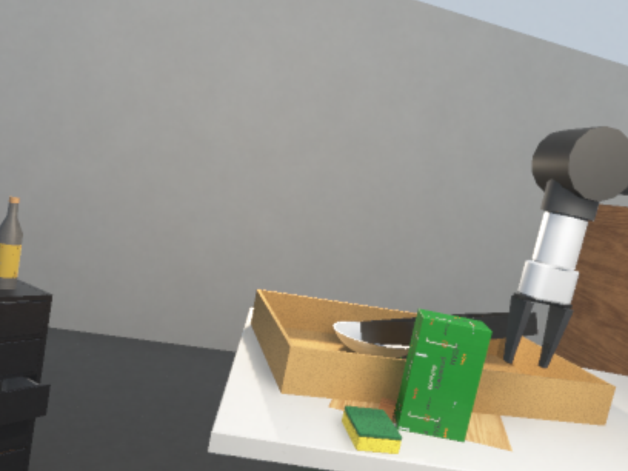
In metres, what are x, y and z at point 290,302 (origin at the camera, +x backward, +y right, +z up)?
(-1.316, -0.049, -0.144)

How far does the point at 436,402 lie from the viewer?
0.855 meters

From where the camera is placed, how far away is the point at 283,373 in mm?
927

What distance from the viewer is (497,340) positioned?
1436 mm

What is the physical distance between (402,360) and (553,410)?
30.5 cm

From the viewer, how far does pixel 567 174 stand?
2.521 feet

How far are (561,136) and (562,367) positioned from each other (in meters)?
0.575

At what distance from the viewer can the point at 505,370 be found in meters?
1.317

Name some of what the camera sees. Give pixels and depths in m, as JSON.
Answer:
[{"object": "sponge", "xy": [371, 430], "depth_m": 0.778}, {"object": "box", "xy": [442, 376], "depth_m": 0.851}]

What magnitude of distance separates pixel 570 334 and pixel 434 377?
1.742 meters

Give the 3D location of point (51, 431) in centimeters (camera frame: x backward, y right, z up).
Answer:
(-260.4, -108.3, -81.8)

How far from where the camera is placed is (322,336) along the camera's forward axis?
4.283 ft

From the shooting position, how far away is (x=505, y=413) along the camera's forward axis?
3.319 feet

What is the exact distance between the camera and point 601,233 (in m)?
2.302
